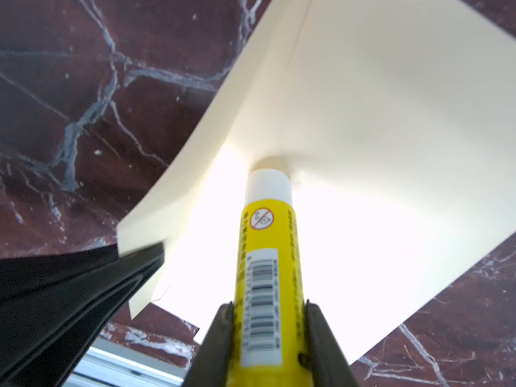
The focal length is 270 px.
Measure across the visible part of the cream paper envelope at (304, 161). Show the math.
Real span ≈ 16.6 cm
Endpoints: (213, 101), (468, 269)
Span in the image = √((468 - 213)² + (269 - 101)²) = 305 px
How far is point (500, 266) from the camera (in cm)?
15.4
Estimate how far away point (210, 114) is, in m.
0.126
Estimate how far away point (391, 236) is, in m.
0.148
